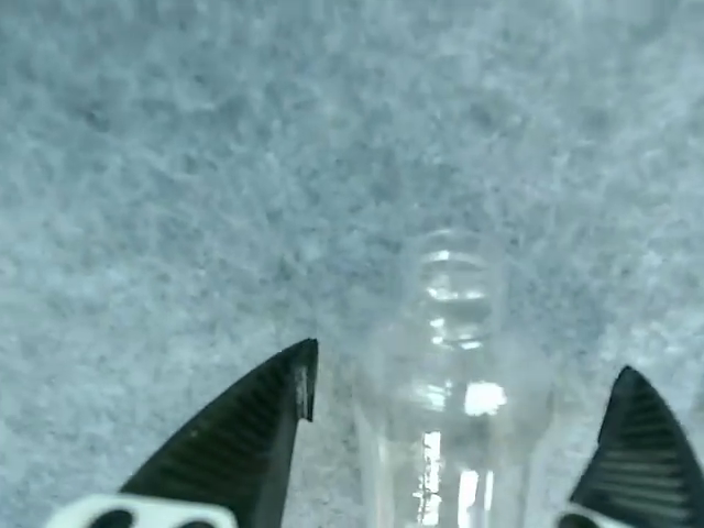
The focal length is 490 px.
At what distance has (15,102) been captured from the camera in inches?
4.11

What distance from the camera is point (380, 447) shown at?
13.7 cm

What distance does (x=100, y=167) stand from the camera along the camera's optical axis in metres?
0.110

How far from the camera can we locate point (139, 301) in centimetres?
12.7

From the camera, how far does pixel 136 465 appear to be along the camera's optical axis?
0.159 metres

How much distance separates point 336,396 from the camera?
135mm

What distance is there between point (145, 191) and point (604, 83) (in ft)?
0.318

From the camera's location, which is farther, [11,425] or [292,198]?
[11,425]

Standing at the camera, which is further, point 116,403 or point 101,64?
point 116,403

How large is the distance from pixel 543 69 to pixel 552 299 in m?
0.051

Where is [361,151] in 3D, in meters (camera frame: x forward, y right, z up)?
(0.102, -0.001, 0.023)

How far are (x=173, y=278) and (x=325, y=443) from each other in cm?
6.5

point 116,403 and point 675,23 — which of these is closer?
point 675,23

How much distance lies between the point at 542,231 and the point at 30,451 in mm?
170

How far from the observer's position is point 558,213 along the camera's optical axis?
0.105m

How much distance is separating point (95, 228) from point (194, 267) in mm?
24

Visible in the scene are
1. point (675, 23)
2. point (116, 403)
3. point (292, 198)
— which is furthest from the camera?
point (116, 403)

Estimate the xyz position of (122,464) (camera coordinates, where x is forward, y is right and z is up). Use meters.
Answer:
(0.159, -0.077, -0.064)

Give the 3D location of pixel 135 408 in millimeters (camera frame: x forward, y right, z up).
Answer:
(146, -67, -42)

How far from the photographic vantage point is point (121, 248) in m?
0.120

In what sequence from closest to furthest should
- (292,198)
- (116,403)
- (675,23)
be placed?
(675,23) < (292,198) < (116,403)

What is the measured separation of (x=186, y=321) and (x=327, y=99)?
69 millimetres

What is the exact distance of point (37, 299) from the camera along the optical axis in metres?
0.130
